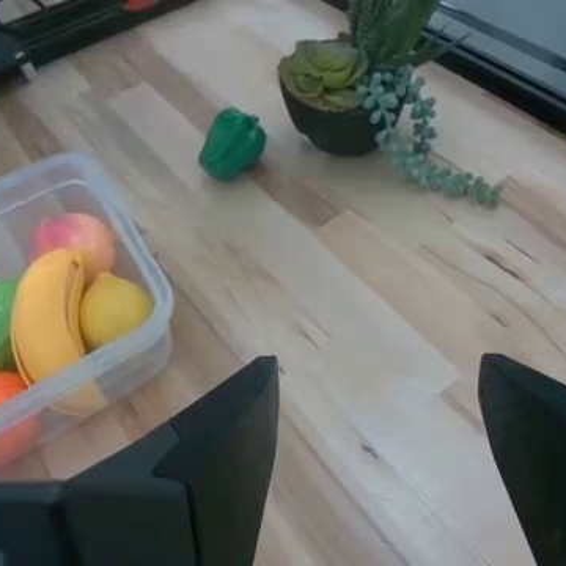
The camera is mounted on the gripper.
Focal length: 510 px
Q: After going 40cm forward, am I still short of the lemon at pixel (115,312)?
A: no
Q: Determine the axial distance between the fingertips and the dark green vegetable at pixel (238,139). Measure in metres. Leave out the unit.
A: 0.307
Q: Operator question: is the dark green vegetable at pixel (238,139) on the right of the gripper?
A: no
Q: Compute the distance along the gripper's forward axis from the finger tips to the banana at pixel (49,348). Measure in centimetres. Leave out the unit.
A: 15.0
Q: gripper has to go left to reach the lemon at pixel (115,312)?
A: yes
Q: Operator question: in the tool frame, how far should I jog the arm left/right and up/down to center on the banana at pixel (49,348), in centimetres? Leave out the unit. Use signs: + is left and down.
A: [16.4, 7.2]
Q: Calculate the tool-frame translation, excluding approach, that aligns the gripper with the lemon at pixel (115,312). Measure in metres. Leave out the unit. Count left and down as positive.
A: [0.137, 0.063]
